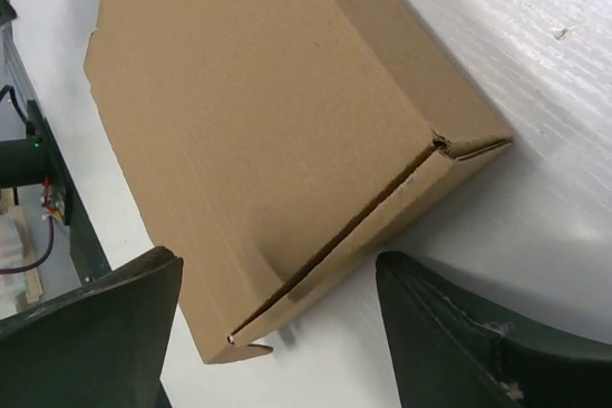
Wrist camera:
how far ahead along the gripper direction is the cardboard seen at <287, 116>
1.1 inches
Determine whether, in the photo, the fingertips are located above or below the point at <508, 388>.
above
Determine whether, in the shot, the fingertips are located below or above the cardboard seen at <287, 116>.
below
